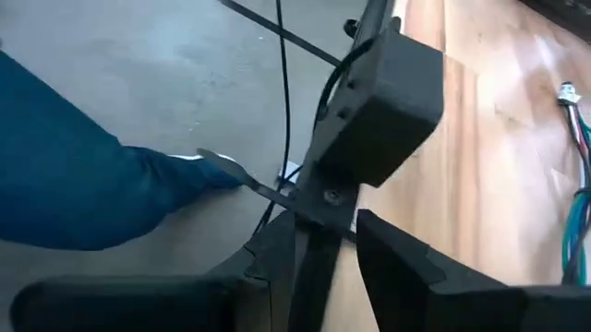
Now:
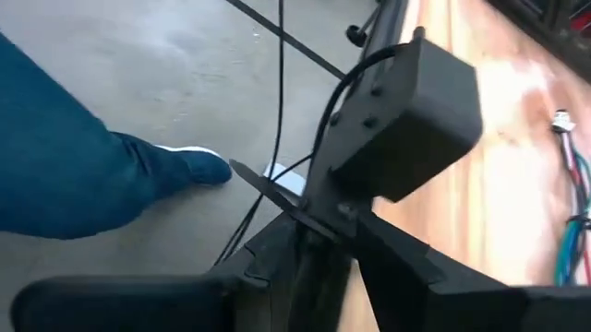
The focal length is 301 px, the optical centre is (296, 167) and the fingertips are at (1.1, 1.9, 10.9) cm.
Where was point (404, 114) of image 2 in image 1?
[368, 103]
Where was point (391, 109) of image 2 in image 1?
[359, 99]
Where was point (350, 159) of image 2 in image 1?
[329, 149]
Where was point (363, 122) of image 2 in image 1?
[338, 114]
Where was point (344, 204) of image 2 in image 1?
[329, 191]
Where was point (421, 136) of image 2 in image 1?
[388, 123]
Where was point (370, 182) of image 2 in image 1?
[351, 170]
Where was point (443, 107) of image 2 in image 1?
[406, 93]
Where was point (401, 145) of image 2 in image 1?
[372, 134]
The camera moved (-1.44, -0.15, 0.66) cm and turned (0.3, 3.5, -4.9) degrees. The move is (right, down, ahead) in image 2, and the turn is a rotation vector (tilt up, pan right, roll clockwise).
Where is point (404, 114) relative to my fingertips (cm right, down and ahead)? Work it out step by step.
In image 1: (368, 103)
Lens distortion: small
Without the rotation = (368, 103) rotated by (-0.3, -3.5, 4.9) degrees = (354, 111)
Parallax in x = 354 - 404 = -50 px
Pixels from centre = 354 - 296 = 58 px
Depth = (focal length × move right - pixels from centre × move ahead) / parallax = (301 × (-1.44) - 58 × 0.66) / (-50) = (-433.44 - 38.28) / (-50) = -471.72 / (-50) = 9.4 cm
Right of the camera = (x - centre x) × depth / focal length = (404 - 296) × 9.4 / 301 = 3.4 cm
Down from the camera = (y - centre y) × depth / focal length = (114 - 167) × 9.4 / 301 = -1.7 cm
Offset = (right, down, depth) - fingertips = (3.4, -1.7, 9.4) - (1.1, 1.9, 10.9) = (2.3, -3.6, -1.5) cm
Is that point where the fingertips would close? no
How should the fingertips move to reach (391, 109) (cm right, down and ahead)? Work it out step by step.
In image 1: (359, 99)
Lens distortion: small
Without the rotation = (359, 99) rotated by (-0.3, -3.5, 4.9) degrees = (345, 106)
Parallax in x = 345 - 391 = -46 px
Pixels from centre = 345 - 296 = 49 px
Depth = (focal length × move right - pixels from centre × move ahead) / parallax = (301 × (-1.44) - 49 × 0.66) / (-46) = (-433.44 - 32.34) / (-46) = -465.78 / (-46) = 10.1 cm
Right of the camera = (x - centre x) × depth / focal length = (391 - 296) × 10.1 / 301 = 3.2 cm
Down from the camera = (y - centre y) × depth / focal length = (109 - 167) × 10.1 / 301 = -1.9 cm
Offset = (right, down, depth) - fingertips = (3.2, -1.9, 10.1) - (1.1, 1.9, 10.9) = (2.1, -3.8, -0.8) cm
Is that point where the fingertips would close? no
